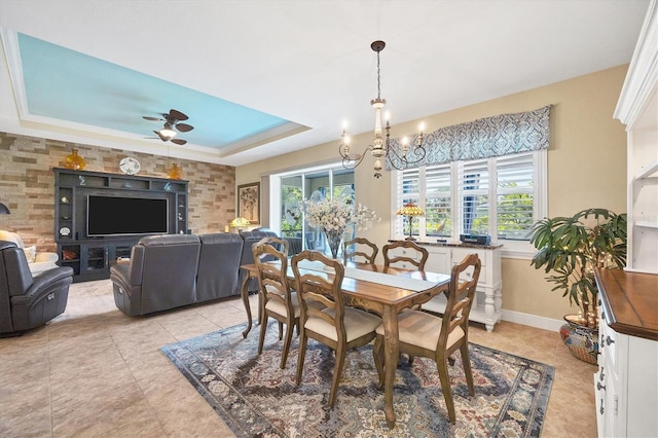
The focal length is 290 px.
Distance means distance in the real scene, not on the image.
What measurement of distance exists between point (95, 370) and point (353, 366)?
2064 mm

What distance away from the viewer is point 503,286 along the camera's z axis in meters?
3.37

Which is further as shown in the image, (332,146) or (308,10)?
(332,146)

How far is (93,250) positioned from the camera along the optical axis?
18.4 ft

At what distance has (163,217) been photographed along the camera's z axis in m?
6.54

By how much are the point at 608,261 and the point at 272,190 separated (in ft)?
18.9

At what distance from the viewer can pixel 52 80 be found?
11.5 feet

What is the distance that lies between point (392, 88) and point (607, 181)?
7.53 ft

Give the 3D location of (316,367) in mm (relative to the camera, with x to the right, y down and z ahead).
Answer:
(-104, 1203, 2320)

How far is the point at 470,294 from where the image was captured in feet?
6.10

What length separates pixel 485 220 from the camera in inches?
138

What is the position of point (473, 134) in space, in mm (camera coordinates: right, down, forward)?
(1759, -1033, 3488)

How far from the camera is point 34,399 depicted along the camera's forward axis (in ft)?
6.31

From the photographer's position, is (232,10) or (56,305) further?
(56,305)

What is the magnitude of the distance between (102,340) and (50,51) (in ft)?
9.66

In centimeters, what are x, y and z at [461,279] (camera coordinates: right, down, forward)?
(154, 70, 333)

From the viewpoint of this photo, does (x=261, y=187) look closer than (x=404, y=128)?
No

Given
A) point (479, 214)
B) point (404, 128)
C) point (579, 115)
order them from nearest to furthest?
point (579, 115)
point (479, 214)
point (404, 128)

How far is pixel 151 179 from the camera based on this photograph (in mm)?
6344

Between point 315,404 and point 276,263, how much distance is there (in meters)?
1.44

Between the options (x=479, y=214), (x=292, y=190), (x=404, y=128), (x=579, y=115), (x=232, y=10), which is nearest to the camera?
(x=232, y=10)

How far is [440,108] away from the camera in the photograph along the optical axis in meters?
3.72

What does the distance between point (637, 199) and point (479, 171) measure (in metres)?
1.70
